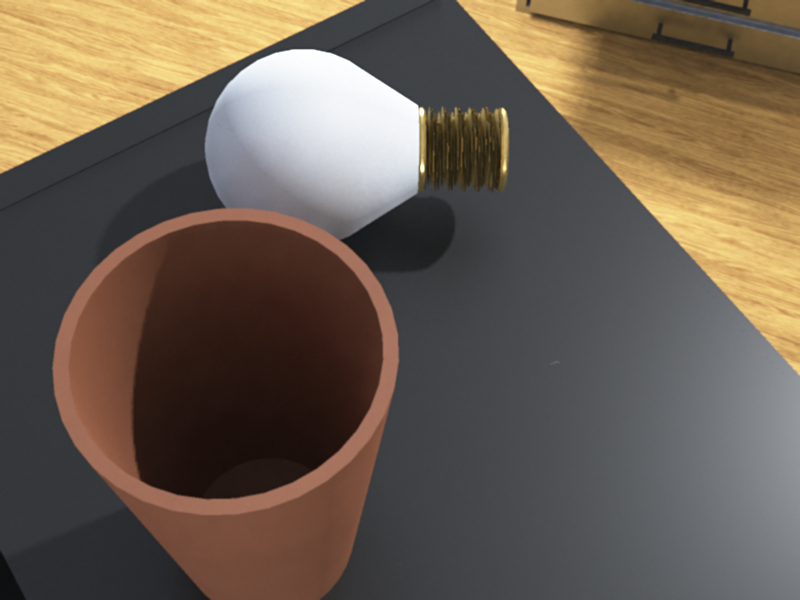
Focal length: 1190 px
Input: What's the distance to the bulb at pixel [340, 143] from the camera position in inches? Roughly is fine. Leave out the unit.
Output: 13
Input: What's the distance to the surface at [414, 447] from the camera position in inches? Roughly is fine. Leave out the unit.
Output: 13
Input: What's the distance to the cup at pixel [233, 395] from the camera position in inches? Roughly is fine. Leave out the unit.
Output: 12
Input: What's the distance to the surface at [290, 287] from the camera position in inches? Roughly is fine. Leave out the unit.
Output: 10
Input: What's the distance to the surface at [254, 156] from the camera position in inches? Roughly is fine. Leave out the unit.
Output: 13
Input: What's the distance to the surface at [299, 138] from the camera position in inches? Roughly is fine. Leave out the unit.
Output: 13
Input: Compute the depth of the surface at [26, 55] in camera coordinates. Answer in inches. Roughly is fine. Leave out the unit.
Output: 79
